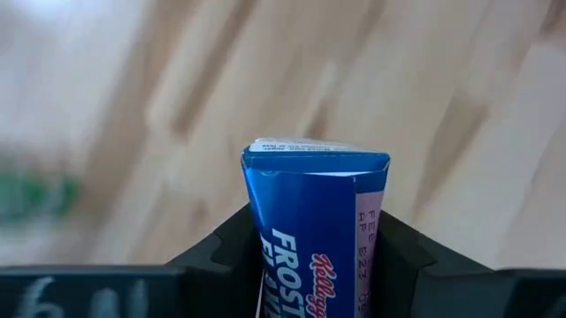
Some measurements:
Comparing pixel [67, 122] and the small blue cardboard cereal box at pixel [315, 230], the smaller distance from the camera belongs to the small blue cardboard cereal box at pixel [315, 230].
In the depth comparison of pixel [156, 151] and pixel [411, 283], the closer one is pixel [411, 283].
Seen from the camera, pixel [336, 93] lies at a depth of 23.3 cm.
Straight-line distance, pixel [156, 151] to the small blue cardboard cereal box at pixel [315, 230]: 20.7 cm.
The camera sees pixel [159, 18] at a depth of 24.5 cm.
The camera depth at pixel [428, 158] is 22.5 cm.
The camera sees pixel [118, 252] at a depth of 23.4 cm.
